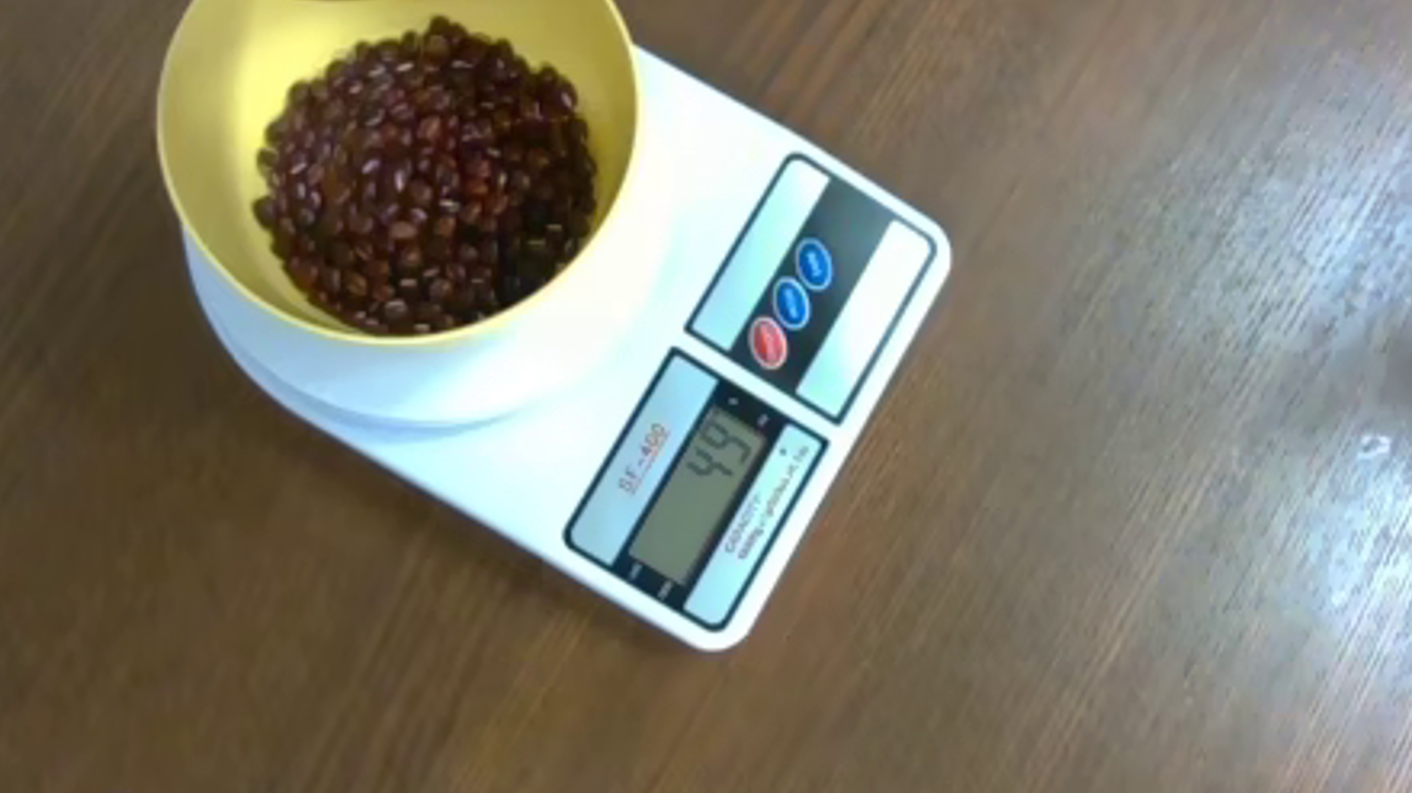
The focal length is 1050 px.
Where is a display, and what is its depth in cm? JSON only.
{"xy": [726, 444], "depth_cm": 31.4}
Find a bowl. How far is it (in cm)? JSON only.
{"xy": [264, 40], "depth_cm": 28.0}
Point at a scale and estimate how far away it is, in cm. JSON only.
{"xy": [633, 428], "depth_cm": 31.1}
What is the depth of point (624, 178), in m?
0.259
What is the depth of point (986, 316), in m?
0.341
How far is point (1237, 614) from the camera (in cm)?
32.9
